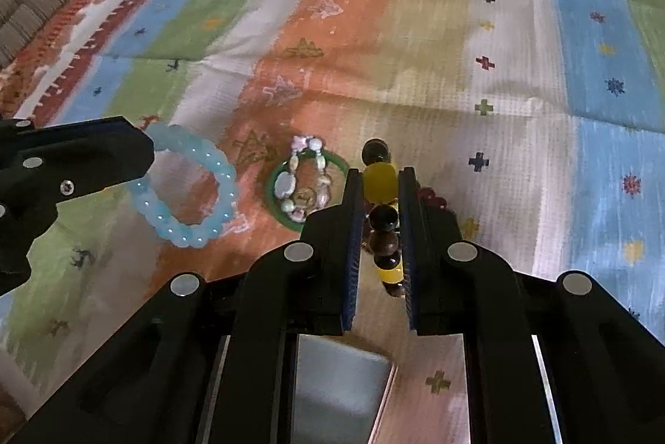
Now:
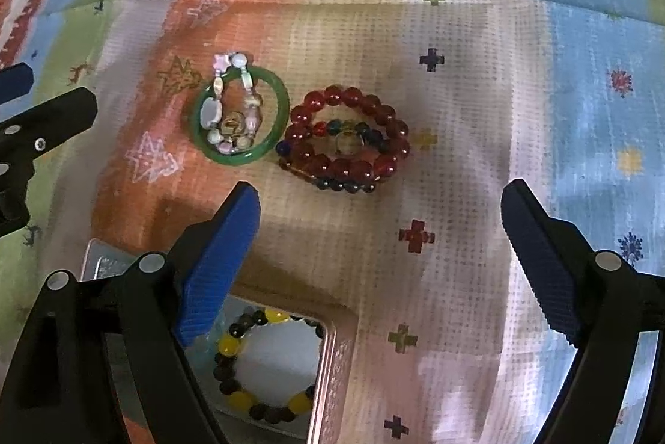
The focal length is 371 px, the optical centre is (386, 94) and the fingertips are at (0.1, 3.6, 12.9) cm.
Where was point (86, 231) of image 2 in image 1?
[149, 270]
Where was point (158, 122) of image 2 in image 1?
[233, 185]
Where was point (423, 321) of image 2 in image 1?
[456, 370]
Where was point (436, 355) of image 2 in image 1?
[464, 397]
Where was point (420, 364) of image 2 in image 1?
[450, 403]
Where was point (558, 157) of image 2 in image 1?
[575, 246]
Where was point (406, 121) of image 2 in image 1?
[455, 211]
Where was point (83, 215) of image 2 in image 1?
[146, 255]
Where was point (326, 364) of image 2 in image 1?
[368, 401]
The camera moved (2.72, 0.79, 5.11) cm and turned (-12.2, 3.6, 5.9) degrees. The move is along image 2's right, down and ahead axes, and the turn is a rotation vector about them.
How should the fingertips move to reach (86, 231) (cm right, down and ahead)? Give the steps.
In image 1: (149, 270)
Lens distortion: too large to triangulate
Depth ≈ 19.2 cm
Right of the camera ≈ -22.2 cm
Down from the camera ≈ 10.2 cm
Offset = (right, down, depth) − fingertips = (-22.2, 10.2, 19.2) − (0.1, 3.6, 12.9) = (-22.3, 6.6, 6.3) cm
Would closing now pinch that exact spot? no
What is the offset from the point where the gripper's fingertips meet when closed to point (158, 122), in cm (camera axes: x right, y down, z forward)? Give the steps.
In image 1: (233, 185)
Lens distortion: too large to triangulate
Depth ≈ 23.6 cm
Right of the camera ≈ -16.9 cm
Down from the camera ≈ 2.1 cm
Offset = (right, down, depth) − fingertips = (-16.9, 2.1, 23.6) − (0.1, 3.6, 12.9) = (-17.0, -1.5, 10.7) cm
Would closing now pinch that exact spot? no
